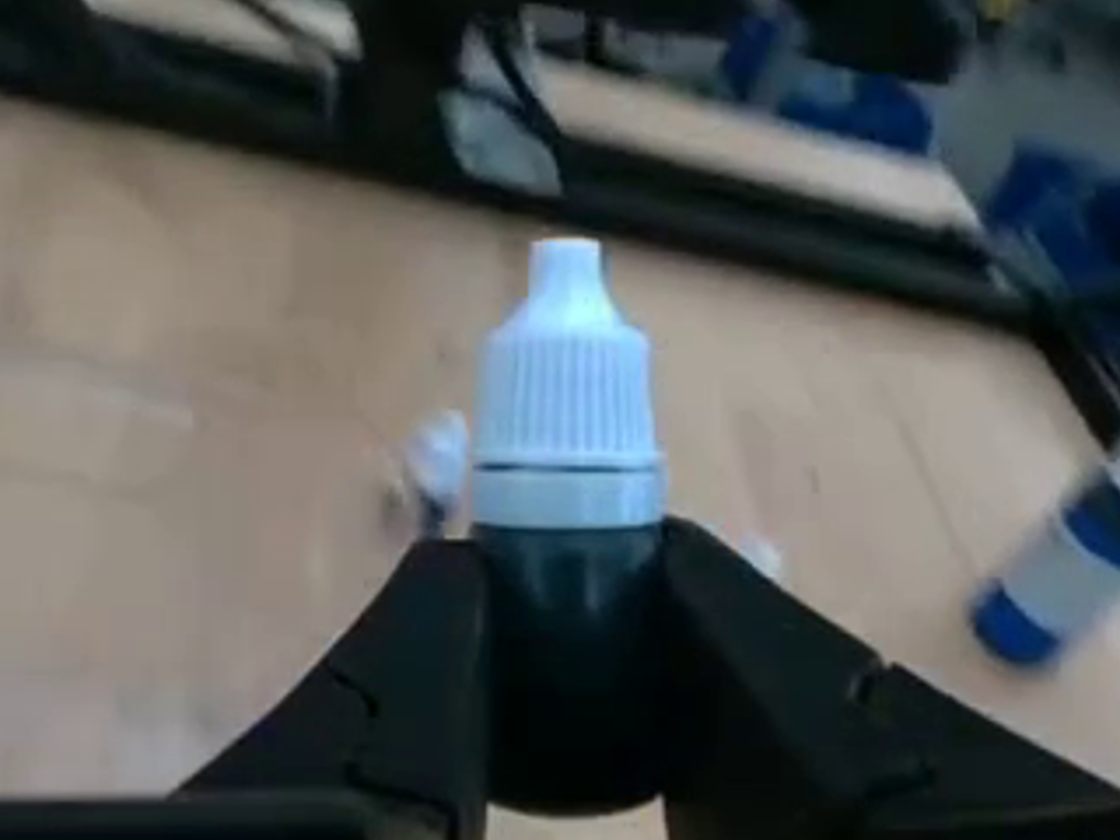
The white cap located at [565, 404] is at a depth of 0.10 metres.
